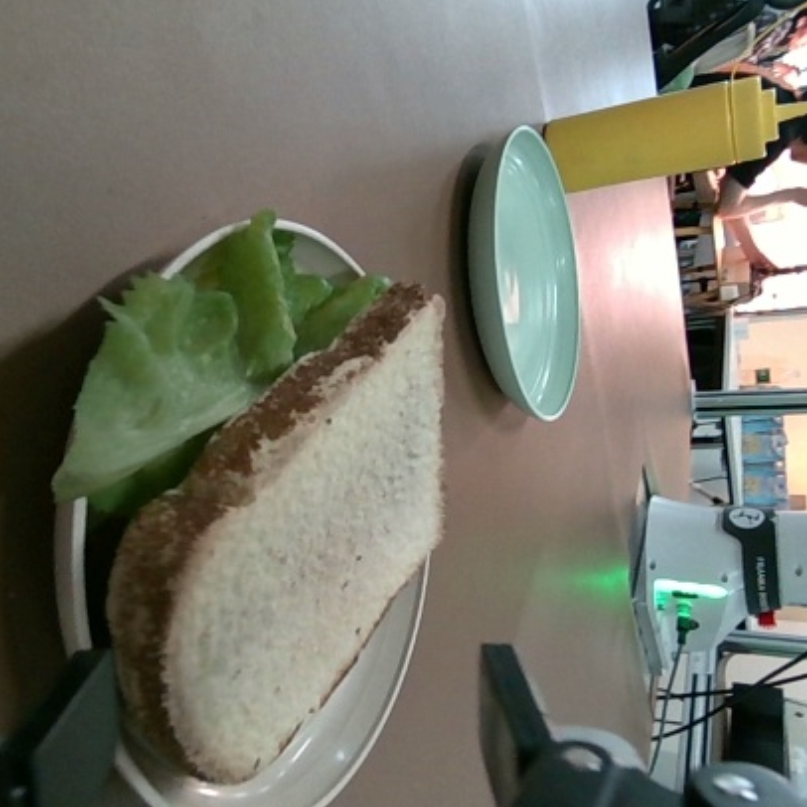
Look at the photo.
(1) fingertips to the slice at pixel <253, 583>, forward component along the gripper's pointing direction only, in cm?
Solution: About 3.8 cm
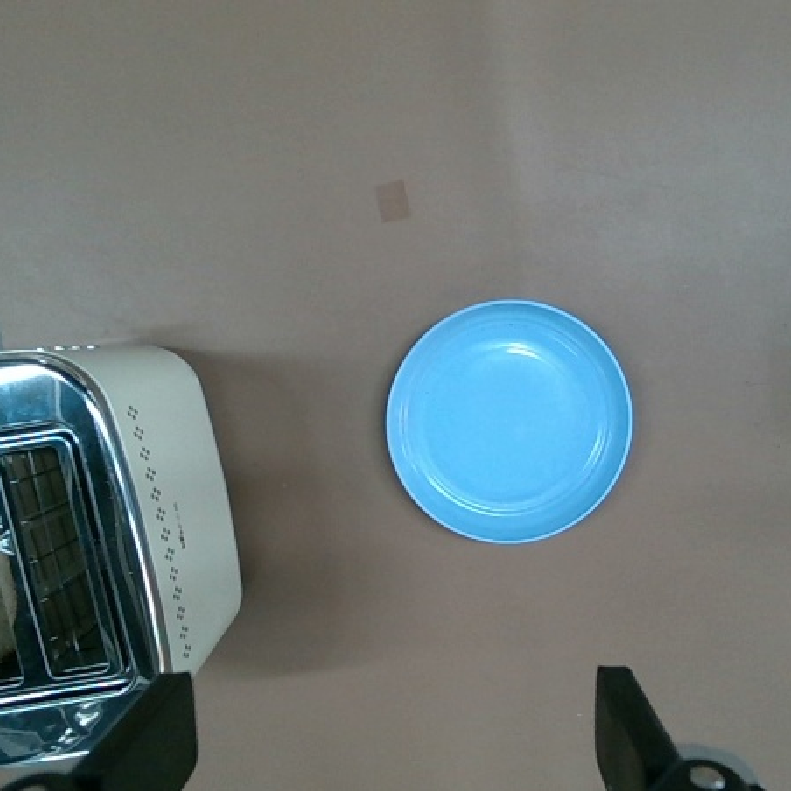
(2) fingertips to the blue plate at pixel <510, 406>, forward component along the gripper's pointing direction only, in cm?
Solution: About 40.2 cm
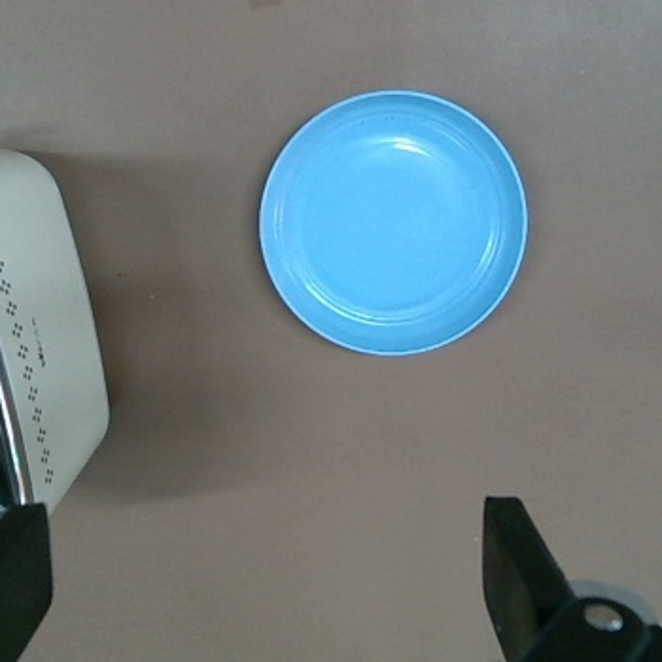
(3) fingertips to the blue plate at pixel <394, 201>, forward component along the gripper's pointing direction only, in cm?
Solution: About 40.0 cm
